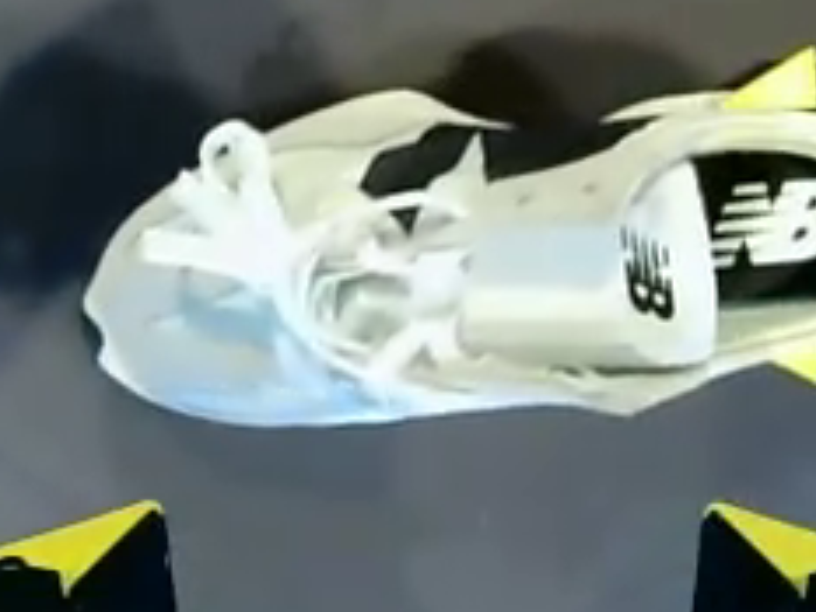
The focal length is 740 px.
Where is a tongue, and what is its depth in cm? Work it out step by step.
Pixel: (565, 288)
Edge pixels: (471, 267), (712, 267)
Span in pixels = 712 - 471 = 241 px
Real span ≈ 6.2 cm
Depth = focal length × real span / span in pixels = 740 × 6.2 / 241 = 19.0 cm
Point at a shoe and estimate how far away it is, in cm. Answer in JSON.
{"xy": [379, 257], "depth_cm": 20.1}
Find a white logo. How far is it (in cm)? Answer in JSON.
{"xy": [782, 229], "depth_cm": 24.3}
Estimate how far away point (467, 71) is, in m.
0.276
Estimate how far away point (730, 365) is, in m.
0.196
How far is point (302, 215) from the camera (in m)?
0.210
